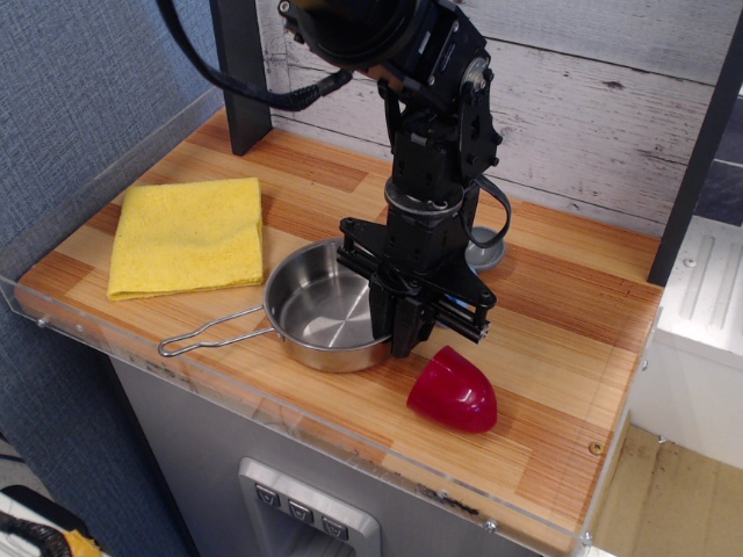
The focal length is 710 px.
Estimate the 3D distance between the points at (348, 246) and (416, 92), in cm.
14.8
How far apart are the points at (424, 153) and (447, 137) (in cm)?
1.3
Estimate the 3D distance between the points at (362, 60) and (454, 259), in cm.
16.4
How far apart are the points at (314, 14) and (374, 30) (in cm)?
2.1
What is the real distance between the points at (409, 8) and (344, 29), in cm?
2.3
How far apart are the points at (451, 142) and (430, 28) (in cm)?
6.6
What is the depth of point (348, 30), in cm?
23.4
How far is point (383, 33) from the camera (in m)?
0.24
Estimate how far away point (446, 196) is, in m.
0.35
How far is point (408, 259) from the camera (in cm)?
37.4
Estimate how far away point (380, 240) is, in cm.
39.8
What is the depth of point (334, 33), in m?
0.25
